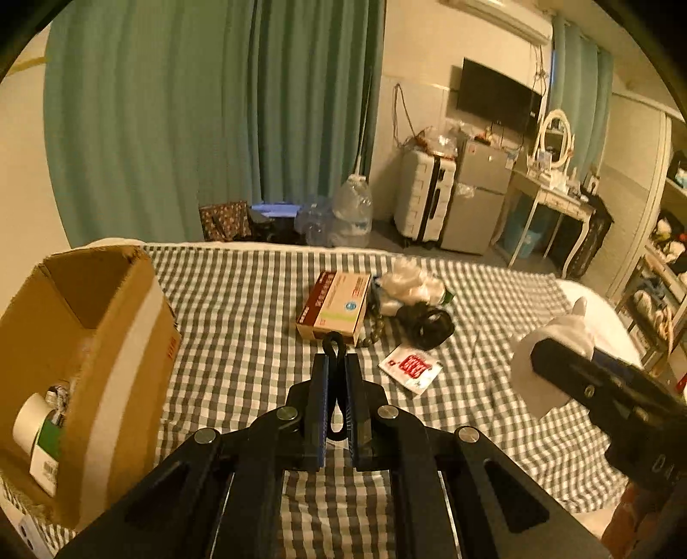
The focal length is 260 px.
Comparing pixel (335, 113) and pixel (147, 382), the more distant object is pixel (335, 113).
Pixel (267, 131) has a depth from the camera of 156 cm.
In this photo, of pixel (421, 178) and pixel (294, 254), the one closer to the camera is pixel (294, 254).
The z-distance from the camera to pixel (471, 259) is 164 cm.
